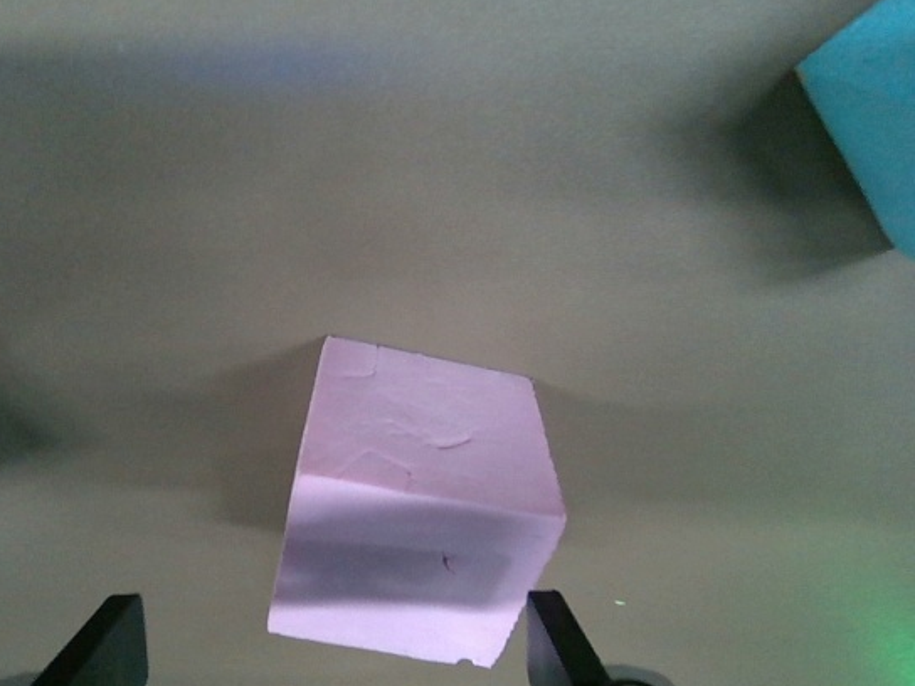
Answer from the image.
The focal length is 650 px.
Input: For someone facing the camera, would it be right to tell them the pink block @ (x=428, y=510) is on their right compared to the light blue block @ (x=856, y=76)?
Output: yes
Input: Wedging a spacer between the light blue block @ (x=856, y=76) and the pink block @ (x=428, y=510), should it be placed just right or left of the light blue block @ (x=856, y=76) in the image?
Output: left
Input: If your eyes travel up the frame, which of the pink block @ (x=428, y=510) or the light blue block @ (x=856, y=76) is the final one they meet?
Output: the light blue block
